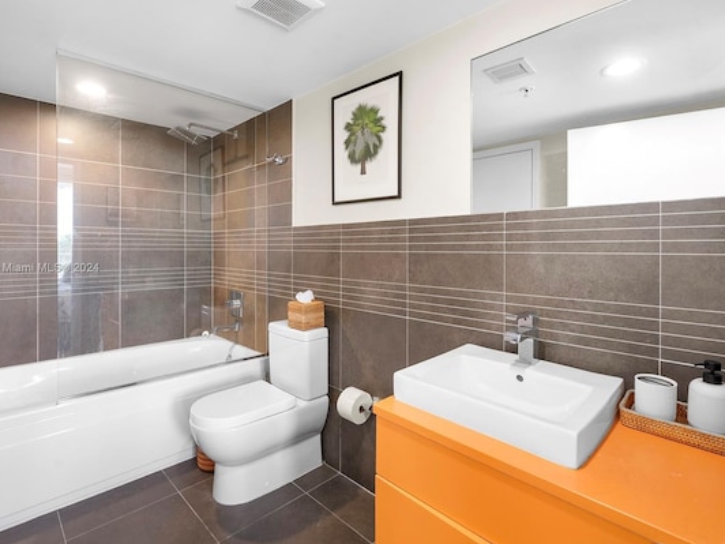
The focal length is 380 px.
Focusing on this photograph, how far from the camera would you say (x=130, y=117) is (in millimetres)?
2400

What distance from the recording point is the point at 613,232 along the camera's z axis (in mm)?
1286

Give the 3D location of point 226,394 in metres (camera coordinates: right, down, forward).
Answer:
(-0.75, 0.68, 2.12)

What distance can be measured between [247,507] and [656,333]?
75.9 inches

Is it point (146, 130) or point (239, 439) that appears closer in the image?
point (239, 439)

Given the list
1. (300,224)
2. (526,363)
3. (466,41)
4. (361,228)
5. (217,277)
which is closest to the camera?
(526,363)

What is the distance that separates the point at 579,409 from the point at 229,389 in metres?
1.85

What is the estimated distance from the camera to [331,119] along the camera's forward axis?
2.26m

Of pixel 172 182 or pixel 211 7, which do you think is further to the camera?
pixel 172 182

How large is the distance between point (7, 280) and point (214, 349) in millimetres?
1389

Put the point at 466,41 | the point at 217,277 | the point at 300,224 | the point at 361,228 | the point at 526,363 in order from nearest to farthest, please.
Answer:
1. the point at 526,363
2. the point at 466,41
3. the point at 361,228
4. the point at 300,224
5. the point at 217,277

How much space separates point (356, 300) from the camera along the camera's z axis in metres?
2.13

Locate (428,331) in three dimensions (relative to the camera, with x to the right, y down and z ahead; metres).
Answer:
(0.31, 0.28, 1.81)

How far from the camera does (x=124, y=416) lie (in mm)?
2045

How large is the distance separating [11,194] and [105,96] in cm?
103

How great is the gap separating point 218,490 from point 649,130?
239 cm

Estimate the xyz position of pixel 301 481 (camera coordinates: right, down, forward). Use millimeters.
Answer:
(-339, 1177, 2145)

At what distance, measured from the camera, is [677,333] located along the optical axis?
1.18 m

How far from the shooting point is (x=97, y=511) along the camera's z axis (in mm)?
1869

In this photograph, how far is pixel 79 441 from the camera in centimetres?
192

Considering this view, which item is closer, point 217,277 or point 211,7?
point 211,7

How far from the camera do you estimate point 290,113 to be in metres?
2.56

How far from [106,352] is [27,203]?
1.18m
